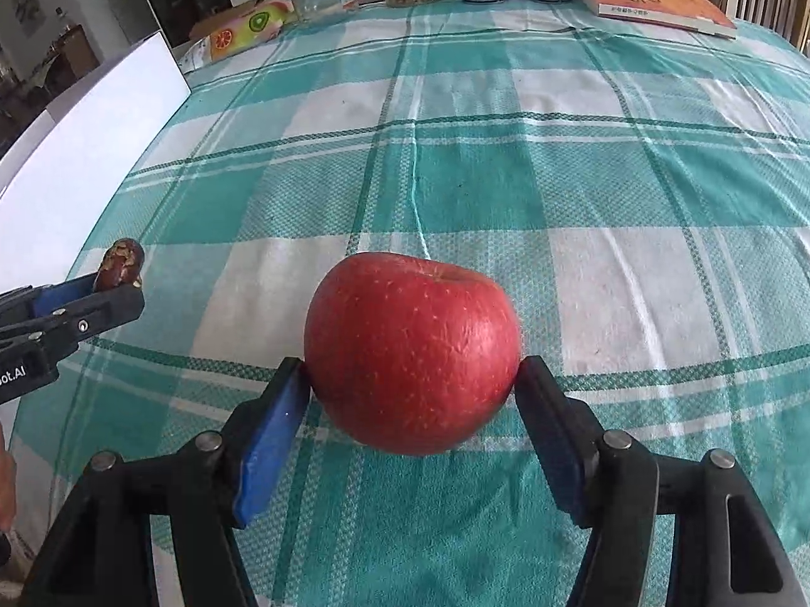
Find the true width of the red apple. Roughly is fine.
2 inches.

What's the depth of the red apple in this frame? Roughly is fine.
4 inches.

